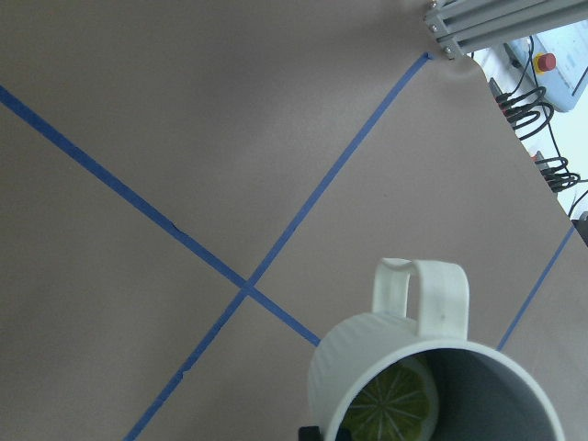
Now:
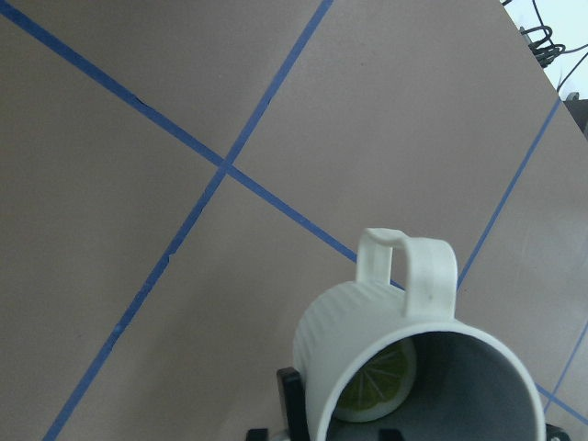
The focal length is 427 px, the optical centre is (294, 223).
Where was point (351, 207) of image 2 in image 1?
hidden
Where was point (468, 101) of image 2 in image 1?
[483, 229]
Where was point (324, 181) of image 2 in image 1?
[340, 303]
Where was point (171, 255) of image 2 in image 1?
[185, 372]
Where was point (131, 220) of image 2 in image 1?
[152, 338]
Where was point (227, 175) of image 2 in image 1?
[248, 296]
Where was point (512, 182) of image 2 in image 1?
[522, 305]
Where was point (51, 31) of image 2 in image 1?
[105, 166]
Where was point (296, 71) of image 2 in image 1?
[322, 201]
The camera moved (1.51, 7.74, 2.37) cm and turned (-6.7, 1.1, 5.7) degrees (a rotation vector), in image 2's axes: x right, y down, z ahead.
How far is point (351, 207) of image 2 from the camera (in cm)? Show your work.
Match in image 1: hidden, so can't triangulate
Depth by eye ≈ 51.1 cm
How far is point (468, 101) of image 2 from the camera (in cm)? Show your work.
Match in image 1: (483, 229)
Lens distortion: small
With the camera's turn undone = (483, 229) rotated by (6.7, -1.1, -5.7) degrees = (472, 161)
Shift in y = 161 - 101 = 60 px
Pixels from centre = 161 - 223 = -62 px
Depth = (focal length · move down - pixels from centre · move ahead) / shift = (427 · 7.74 - (-62) · 2.37) / 60 = (3304.98 - (-146.94)) / 60 = 3451.92 / 60 = 57.5 cm
